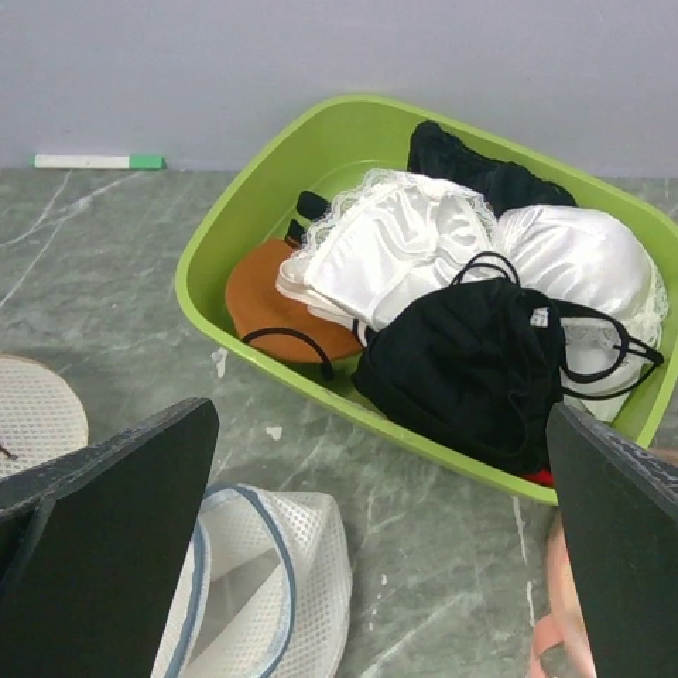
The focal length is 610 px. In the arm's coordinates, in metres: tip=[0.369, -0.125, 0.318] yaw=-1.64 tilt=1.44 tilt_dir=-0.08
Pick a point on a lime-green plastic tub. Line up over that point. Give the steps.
Lime-green plastic tub: pixel (246, 212)
Spot straight below the gripper: (360, 606)
Gap right in the picture ≈ -0.107 m
Gap up in the picture ≈ 0.282 m
Picture right, in the arm's axes = (cos(yaw), sin(yaw)) = (cos(-1.64), sin(-1.64)) = (-0.069, -0.998)
Picture up, in the arm's axes = (-sin(yaw), cos(yaw)) = (0.998, -0.069)
Move = gap right * picture right + gap up * picture up = -0.107 * (-0.069, -0.998) + 0.282 * (0.998, -0.069) = (0.289, 0.087) m
New position = tip + move = (0.369, -0.125) + (0.289, 0.087) = (0.658, -0.038) m
Distance to move = sqrt(0.289^2 + 0.087^2) = 0.302 m
Lined up to begin with (within 0.02 m)? 0.302 >= 0.02, so no
